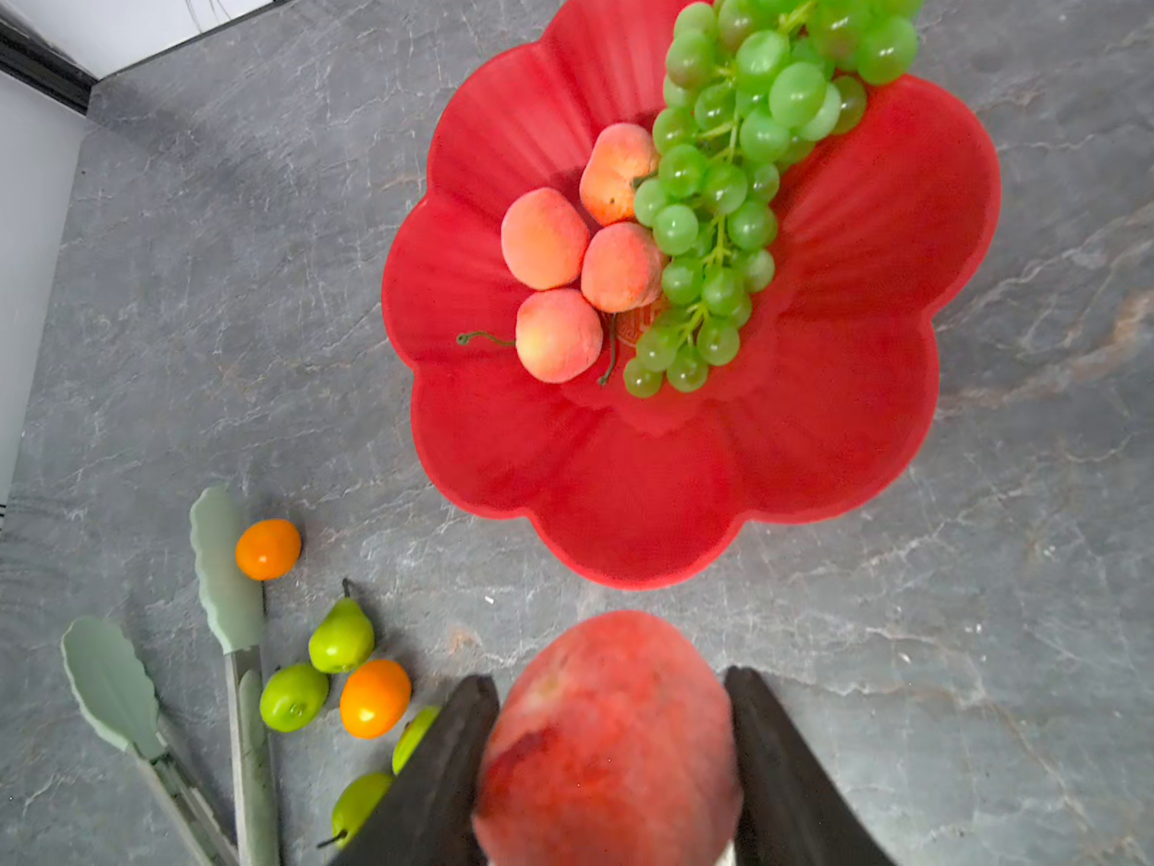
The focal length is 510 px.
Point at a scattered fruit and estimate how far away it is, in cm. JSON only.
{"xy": [376, 689], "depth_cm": 25.3}
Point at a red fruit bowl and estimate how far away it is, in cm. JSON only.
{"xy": [635, 480], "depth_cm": 22.8}
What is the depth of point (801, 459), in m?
0.194
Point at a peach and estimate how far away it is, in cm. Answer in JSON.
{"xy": [610, 768], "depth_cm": 6.9}
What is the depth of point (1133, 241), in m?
0.195
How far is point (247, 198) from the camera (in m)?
0.392
